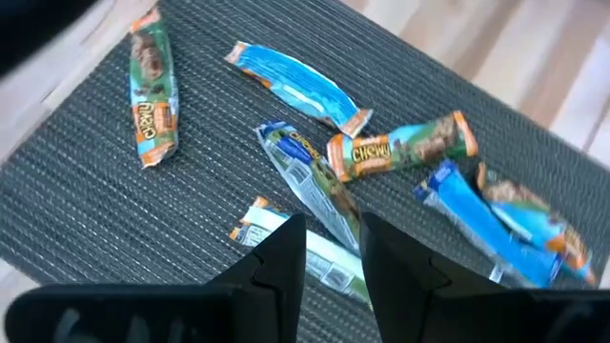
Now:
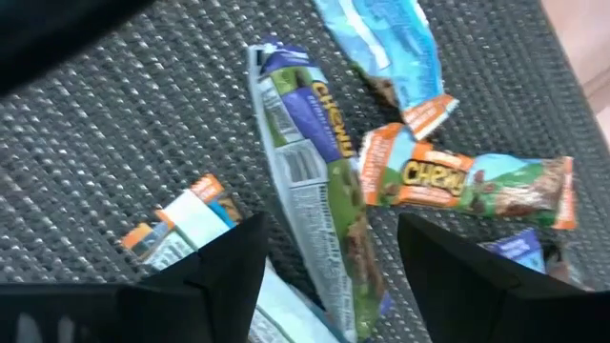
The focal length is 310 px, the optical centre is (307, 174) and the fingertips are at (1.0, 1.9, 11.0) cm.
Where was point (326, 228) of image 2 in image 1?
[322, 197]
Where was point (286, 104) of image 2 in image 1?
[279, 146]
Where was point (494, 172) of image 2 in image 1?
[405, 137]
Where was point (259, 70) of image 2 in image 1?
[262, 137]
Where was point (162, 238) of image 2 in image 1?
[246, 230]
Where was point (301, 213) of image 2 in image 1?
[310, 197]
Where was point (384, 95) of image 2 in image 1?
[329, 124]
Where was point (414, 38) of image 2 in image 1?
[331, 92]
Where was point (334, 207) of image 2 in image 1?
[320, 184]
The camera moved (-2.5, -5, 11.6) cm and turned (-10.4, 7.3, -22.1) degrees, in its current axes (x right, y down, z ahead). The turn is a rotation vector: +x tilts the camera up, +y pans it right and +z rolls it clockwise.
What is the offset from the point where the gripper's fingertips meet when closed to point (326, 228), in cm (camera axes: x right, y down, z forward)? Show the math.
Same point in image 1: (322, 197)
Lens distortion: small
With the camera's turn undone = (322, 197) rotated by (10.4, -7.3, 22.1) degrees = (284, 138)
Disparity in y = 138 − 228 = -90 px
Pixels from centre = 138 − 174 = -36 px
Depth = (focal length × move down − pixels from centre × move ahead) / disparity = (310 × (-5) − (-36) × 11.6) / (-90) = (-1550 − (-417.6)) / (-90) = -1132.4 / (-90) = 12.6 cm
Right of the camera = (x − centre x) × depth / focal length = (326 − 307) × 12.6 / 310 = 0.8 cm
Down from the camera = (y − centre y) × depth / focal length = (228 − 174) × 12.6 / 310 = 2.2 cm
Offset = (right, down, depth) − fingertips = (0.8, 2.2, 12.6) − (1.0, 1.9, 11.0) = (-0.2, 0.3, 1.6) cm
Between the fingers? maybe
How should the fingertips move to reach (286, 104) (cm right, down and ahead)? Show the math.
Same point in image 1: (279, 146)
Lens distortion: small
With the camera's turn undone = (279, 146) rotated by (10.4, -7.3, 22.1) degrees = (262, 71)
Disparity in y = 71 − 104 = -33 px
Pixels from centre = 71 − 174 = -103 px
Depth = (focal length × move down − pixels from centre × move ahead) / disparity = (310 × (-5) − (-103) × 11.6) / (-33) = (-1550 − (-1194.8)) / (-33) = -355.2 / (-33) = 10.8 cm
Right of the camera = (x − centre x) × depth / focal length = (286 − 307) × 10.8 / 310 = -0.7 cm
Down from the camera = (y − centre y) × depth / focal length = (104 − 174) × 10.8 / 310 = -2.4 cm
Offset = (right, down, depth) − fingertips = (-0.7, -2.4, 10.8) − (1.0, 1.9, 11.0) = (-1.7, -4.3, -0.2) cm
Between the fingers? no
